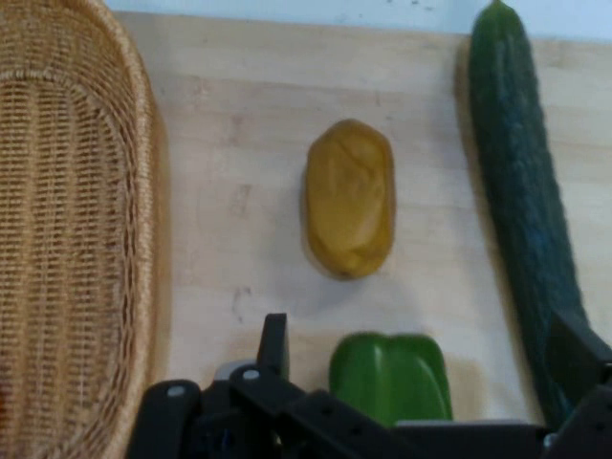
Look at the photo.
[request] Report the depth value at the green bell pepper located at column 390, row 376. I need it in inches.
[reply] ~11.1in
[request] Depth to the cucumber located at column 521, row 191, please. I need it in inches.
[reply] ~12.7in
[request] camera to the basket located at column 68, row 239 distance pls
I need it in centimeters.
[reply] ~37.1cm
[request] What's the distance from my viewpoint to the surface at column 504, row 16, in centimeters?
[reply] ~34.7cm
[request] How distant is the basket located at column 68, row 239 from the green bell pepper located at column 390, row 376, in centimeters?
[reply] ~22.2cm
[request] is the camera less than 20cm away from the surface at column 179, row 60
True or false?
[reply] false
